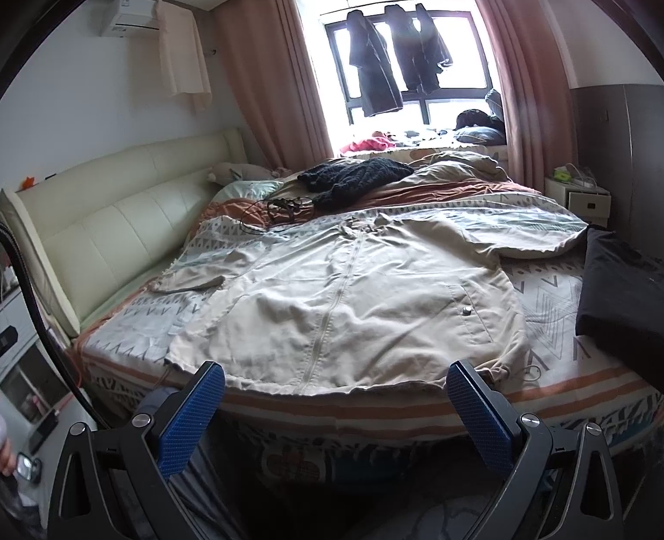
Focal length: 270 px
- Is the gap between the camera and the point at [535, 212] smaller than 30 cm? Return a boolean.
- False
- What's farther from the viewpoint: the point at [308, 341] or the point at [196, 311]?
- The point at [196, 311]
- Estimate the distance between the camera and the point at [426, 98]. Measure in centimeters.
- 214.5 cm
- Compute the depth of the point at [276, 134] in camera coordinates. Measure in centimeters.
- 175.9 cm
